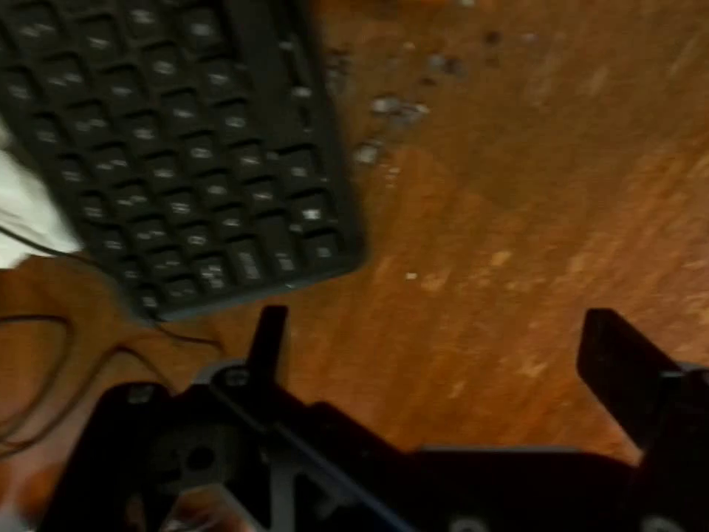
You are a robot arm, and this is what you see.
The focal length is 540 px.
- point-to-point distance the surface at [72, 379]–the surface at [573, 312]: 325 mm
- point-to-point distance the surface at [419, 148]–the surface at [265, 107]: 79 mm
- point-to-point distance the surface at [555, 356]–the surface at [413, 352]: 99 mm
- the surface at [555, 356] camera depth: 377 mm
- the surface at [419, 148] depth estimate: 267 mm
- the surface at [573, 312] distance from lens: 351 mm
- nearer the camera, the surface at [265, 107] or the surface at [15, 295]: the surface at [265, 107]
- distance from camera to the surface at [72, 379]: 344 mm
